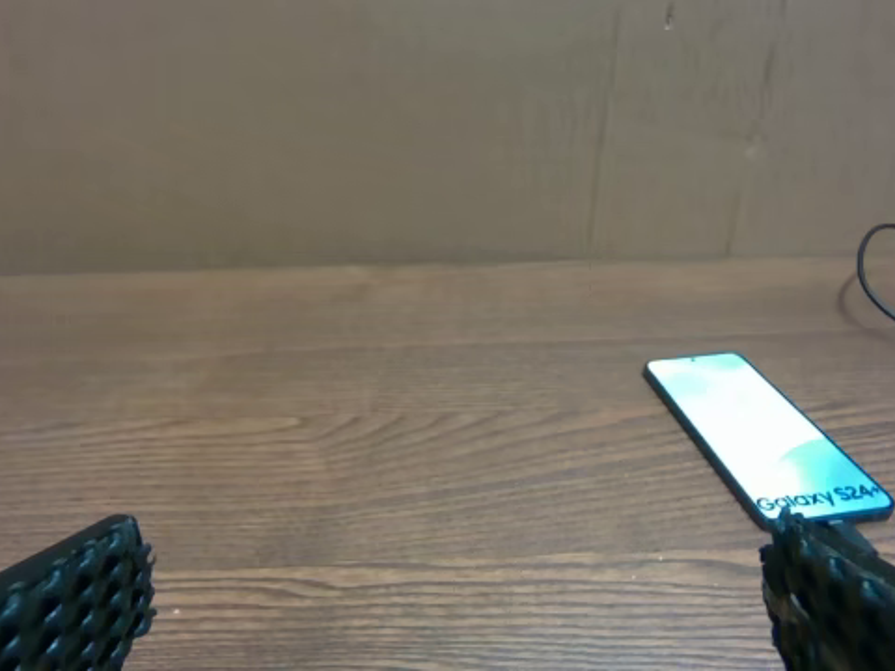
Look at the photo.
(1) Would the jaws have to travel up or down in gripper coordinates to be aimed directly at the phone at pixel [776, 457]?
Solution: Down.
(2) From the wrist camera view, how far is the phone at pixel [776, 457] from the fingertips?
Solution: 32 cm.
